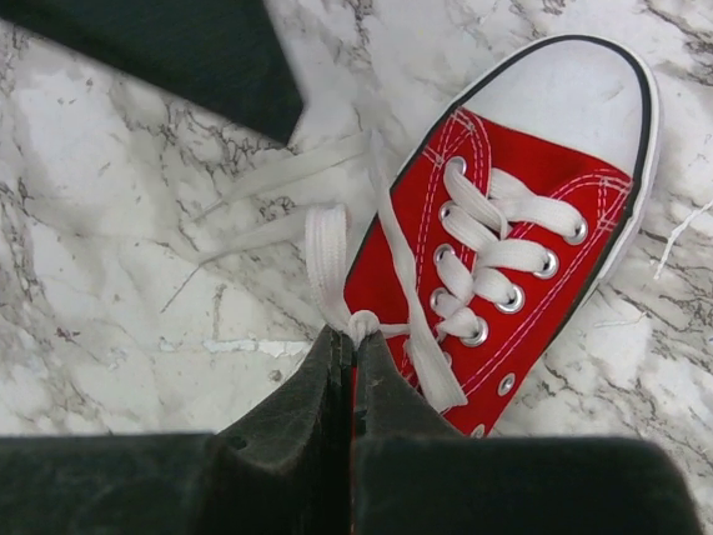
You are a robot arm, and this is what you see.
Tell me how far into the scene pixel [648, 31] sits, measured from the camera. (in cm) 22.6 centimetres
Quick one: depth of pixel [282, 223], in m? 0.256 metres
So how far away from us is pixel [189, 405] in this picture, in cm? 25.1 centimetres
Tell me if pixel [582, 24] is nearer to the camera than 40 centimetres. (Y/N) Y
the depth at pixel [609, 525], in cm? 2.9 centimetres
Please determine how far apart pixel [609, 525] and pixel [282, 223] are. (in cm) 23.4 centimetres
